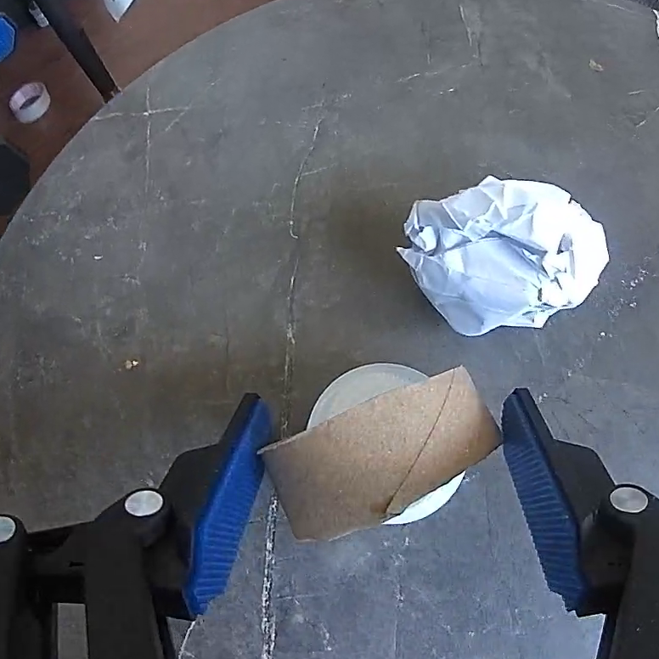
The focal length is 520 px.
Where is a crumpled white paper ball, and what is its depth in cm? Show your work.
Position in the image: (505, 256)
Edge pixels: (417, 285), (599, 223)
Size in pixels = sqrt((599 - 417)^2 + (285 - 223)^2) = 192 px
Actual size: about 4.8 cm
Depth = focal length * actual size / size in pixels = 520 * 4.8 / 192 = 13.0 cm
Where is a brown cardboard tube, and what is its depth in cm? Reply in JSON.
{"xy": [382, 459], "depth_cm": 9.3}
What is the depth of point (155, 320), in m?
0.146
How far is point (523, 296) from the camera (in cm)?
12.1
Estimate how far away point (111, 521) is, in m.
0.067
